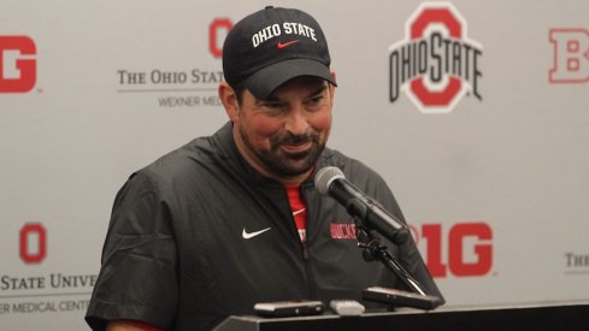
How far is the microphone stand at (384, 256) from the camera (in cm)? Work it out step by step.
Edges: (352, 216), (440, 305)
True size parallel to the image plane ≈ 19.5 cm
Apparent size = √((440 − 352)² + (305 − 216)²) = 125 px
Focal length ≈ 3690 px
Depth = focal length × true size ÷ apparent size = 3690 × 19.5 ÷ 125 = 575.6 cm
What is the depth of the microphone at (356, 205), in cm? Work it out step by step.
Edges: (317, 171), (408, 237)
True size parallel to the image plane ≈ 17.5 cm
Apparent size = √((408 − 317)² + (237 − 171)²) = 112 px
Depth = focal length × true size ÷ apparent size = 3690 × 17.5 ÷ 112 = 576.6 cm
